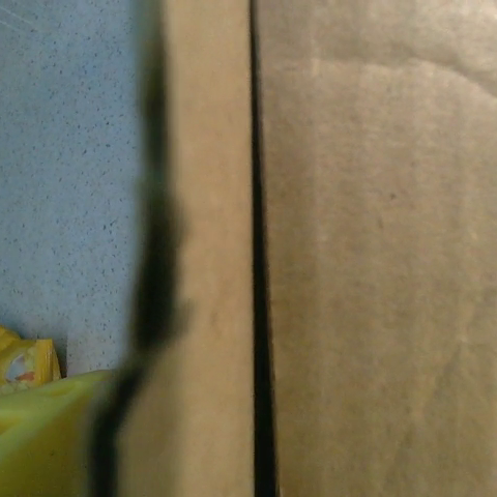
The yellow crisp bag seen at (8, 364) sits 0.338 m from the gripper's fingertips.
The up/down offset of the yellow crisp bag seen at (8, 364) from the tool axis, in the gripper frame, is 0.160 m down.
